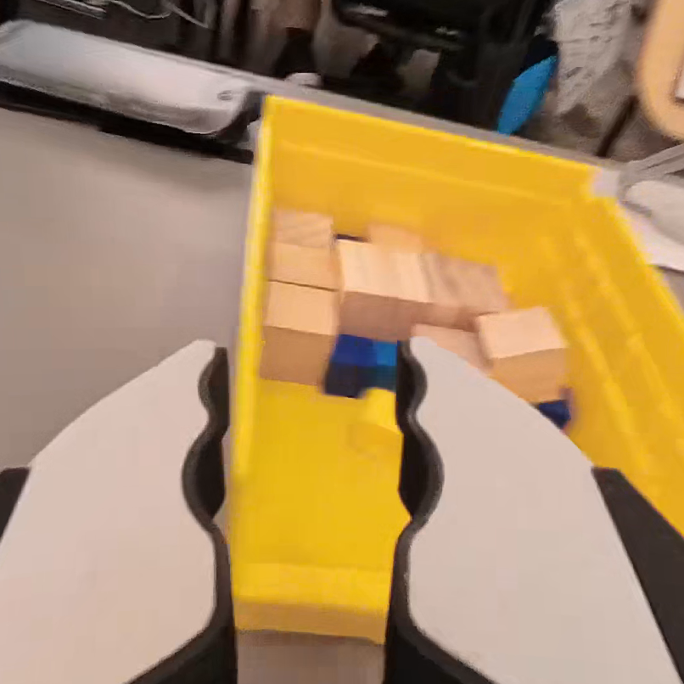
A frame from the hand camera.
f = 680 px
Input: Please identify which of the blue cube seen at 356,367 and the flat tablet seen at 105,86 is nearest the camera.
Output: the blue cube
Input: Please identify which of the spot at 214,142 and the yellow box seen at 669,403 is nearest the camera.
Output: the yellow box seen at 669,403
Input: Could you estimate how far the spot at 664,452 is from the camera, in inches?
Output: 13 inches
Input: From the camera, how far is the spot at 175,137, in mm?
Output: 561 millimeters
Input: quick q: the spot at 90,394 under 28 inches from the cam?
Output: yes
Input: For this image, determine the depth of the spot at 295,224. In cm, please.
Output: 43 centimeters
